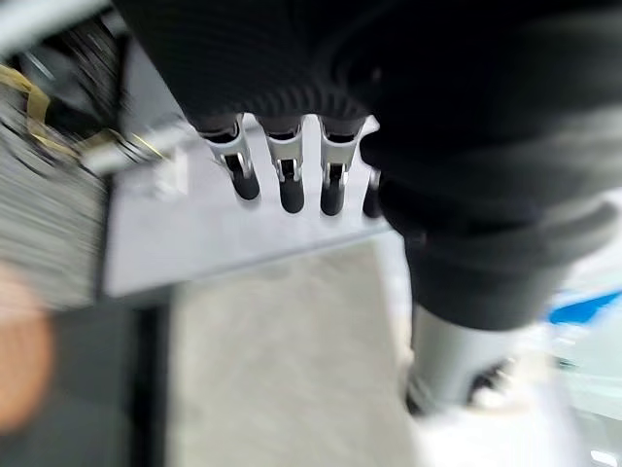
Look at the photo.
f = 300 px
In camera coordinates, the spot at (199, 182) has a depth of 0.830 metres.
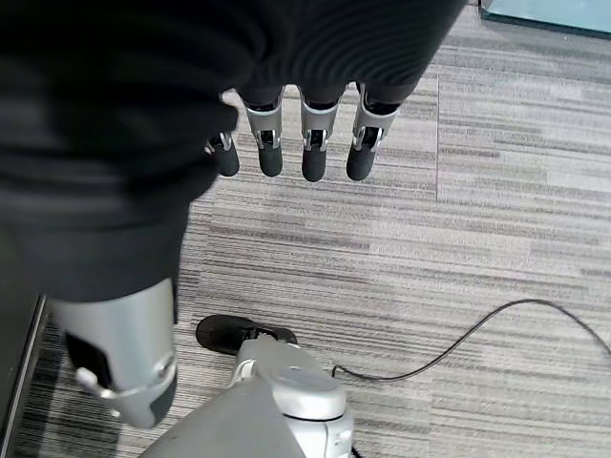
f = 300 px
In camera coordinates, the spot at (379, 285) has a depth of 0.568 metres.
